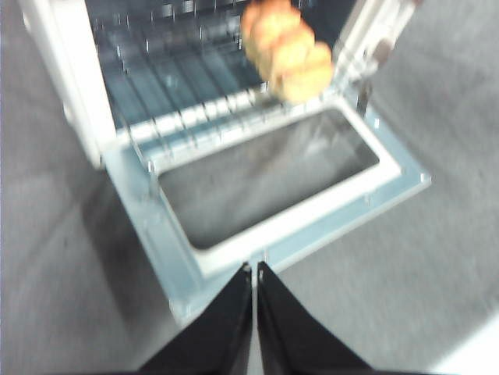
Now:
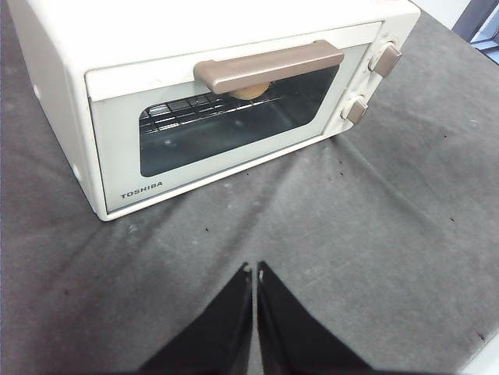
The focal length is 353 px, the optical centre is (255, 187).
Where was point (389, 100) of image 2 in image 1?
[422, 38]
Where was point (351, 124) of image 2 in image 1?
[376, 65]
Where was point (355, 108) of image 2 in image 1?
[382, 45]
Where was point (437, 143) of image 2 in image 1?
[473, 89]
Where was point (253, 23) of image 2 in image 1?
out of view
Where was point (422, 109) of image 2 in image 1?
[460, 50]
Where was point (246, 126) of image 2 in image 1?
hidden
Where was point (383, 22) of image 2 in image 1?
out of view
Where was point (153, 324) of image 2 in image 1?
[154, 276]
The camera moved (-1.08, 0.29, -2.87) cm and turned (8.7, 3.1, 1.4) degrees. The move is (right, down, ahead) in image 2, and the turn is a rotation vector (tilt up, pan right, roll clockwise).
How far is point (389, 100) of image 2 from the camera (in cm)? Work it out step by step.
In image 1: (422, 38)
Lens distortion: small
Corrected for the turn = (422, 38) rotated by (-8.7, -3.1, -1.4) degrees = (389, 97)
Parallax in y = 97 - 100 = -3 px, too small to triangulate
Depth ≈ 64.1 cm
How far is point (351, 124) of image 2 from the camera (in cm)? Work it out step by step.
In image 1: (376, 65)
Lens distortion: small
Corrected for the turn = (376, 65) rotated by (-8.7, -3.1, -1.4) degrees = (349, 121)
Parallax in y = 121 - 124 = -3 px, too small to triangulate
Depth ≈ 52.1 cm
